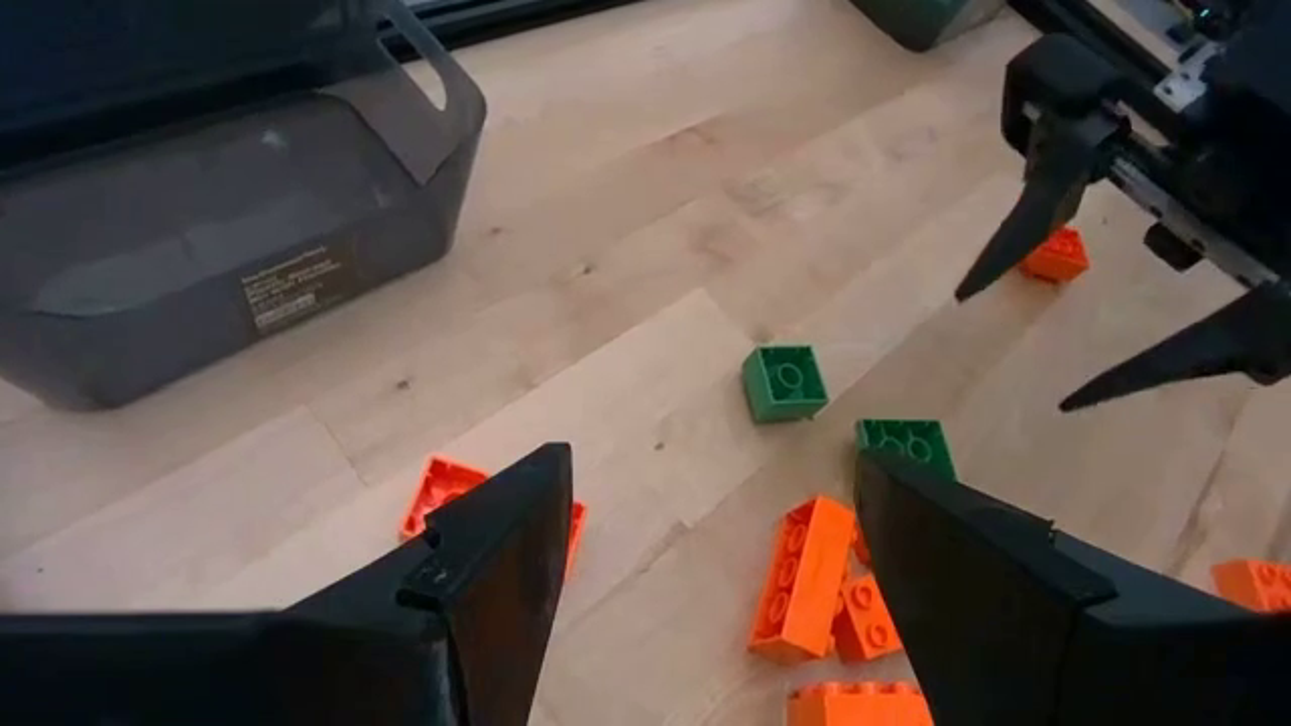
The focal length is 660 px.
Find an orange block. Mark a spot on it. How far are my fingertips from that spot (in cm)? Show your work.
Where the fingertips would meet: at (711, 484), depth ≈ 11.0 cm
Orange block: at (817, 527), depth ≈ 27.7 cm
Ahead = object depth - fingertip depth = 27.7 - 11.0 = 16.7 cm
Right of the fingertips ≈ 6.1 cm
Down from the fingertips ≈ 4.8 cm
Distance = sqrt(ahead^2 + right^2 + down^2) = sqrt(16.7^2 + 6.1^2 + 4.8^2) = 18.4 cm
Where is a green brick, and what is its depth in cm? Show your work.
Position in the image: (781, 374)
Opposite edges: (744, 388), (822, 377)
Size in pixels = sqrt((822 - 744)^2 + (388 - 377)^2) = 79 px
Actual size ≈ 4.0 cm
Distance = focal length * actual size / size in pixels = 660 * 4.0 / 79 = 33.4 cm
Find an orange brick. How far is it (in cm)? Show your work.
Position in the image: (868, 638)
Opposite edges: (847, 581), (872, 657)
Size in pixels = sqrt((872 - 847)^2 + (657 - 581)^2) = 80 px
Actual size ≈ 3.2 cm
Distance = focal length * actual size / size in pixels = 660 * 3.2 / 80 = 26.4 cm
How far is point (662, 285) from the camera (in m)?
0.35
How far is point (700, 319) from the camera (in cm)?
35.1
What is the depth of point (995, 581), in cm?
6.9
